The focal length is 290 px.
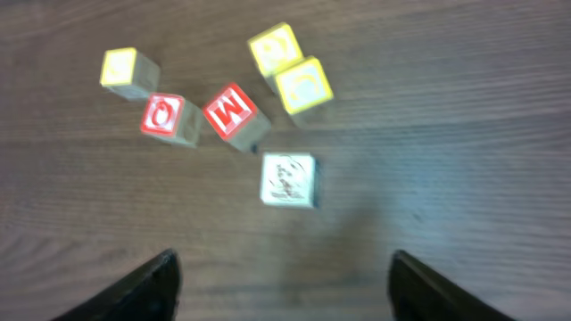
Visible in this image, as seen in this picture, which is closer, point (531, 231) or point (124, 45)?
point (531, 231)

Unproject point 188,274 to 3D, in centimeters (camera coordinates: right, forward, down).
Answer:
(-6.8, 20.7, 8.3)

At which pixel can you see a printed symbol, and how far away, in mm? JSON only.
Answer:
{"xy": [287, 179], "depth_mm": 170}

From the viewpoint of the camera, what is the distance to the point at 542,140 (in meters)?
0.17

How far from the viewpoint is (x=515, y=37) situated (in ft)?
0.59

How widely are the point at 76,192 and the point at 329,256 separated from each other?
0.22 metres

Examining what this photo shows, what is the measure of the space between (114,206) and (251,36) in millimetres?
179

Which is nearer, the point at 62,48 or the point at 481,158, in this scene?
the point at 481,158

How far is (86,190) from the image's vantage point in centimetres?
24.8

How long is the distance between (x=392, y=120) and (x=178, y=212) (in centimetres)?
16.7

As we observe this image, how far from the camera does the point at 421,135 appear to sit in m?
0.18

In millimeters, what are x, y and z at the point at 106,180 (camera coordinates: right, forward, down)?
(-150, 244, 18)

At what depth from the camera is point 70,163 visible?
0.26 m

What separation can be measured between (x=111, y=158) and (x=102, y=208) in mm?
43

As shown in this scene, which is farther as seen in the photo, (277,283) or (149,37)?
(149,37)

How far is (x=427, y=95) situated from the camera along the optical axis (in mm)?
187

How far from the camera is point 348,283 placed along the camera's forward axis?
17.7 centimetres

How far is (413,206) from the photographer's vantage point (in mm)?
176
